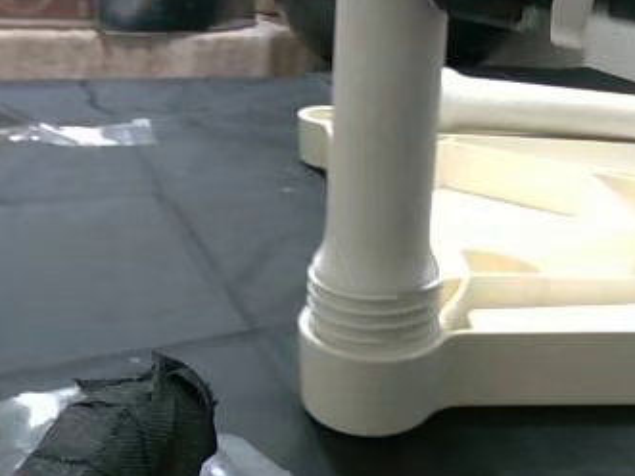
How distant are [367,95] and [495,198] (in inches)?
11.45

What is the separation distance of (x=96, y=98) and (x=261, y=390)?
0.495 metres

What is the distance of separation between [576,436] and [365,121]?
13.3cm

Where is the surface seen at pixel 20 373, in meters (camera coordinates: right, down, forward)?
(-0.110, 0.051, 0.299)

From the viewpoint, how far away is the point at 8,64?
43.37 inches

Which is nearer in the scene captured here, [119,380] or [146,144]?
[119,380]

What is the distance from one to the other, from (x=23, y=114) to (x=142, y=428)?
0.623 m

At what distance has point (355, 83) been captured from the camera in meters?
0.228

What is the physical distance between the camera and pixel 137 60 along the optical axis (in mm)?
1170

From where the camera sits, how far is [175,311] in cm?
34.4

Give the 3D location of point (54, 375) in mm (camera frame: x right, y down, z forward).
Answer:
(-97, 52, 297)

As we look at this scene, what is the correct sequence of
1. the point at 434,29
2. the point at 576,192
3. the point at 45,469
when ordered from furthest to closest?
the point at 576,192 > the point at 434,29 > the point at 45,469

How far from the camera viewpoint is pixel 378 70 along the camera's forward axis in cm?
22.3

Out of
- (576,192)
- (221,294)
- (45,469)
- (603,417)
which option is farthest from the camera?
(576,192)

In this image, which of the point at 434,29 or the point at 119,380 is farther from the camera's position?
the point at 434,29

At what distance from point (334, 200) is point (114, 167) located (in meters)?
0.314

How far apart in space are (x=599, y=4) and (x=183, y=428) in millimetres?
167

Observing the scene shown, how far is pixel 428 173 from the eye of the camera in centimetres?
24.1

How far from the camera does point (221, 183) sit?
505 mm

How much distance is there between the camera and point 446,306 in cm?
28.7

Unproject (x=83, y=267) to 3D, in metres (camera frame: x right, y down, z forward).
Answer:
(-0.111, 0.016, 0.384)

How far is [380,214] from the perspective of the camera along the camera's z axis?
0.782ft

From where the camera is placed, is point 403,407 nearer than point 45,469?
No
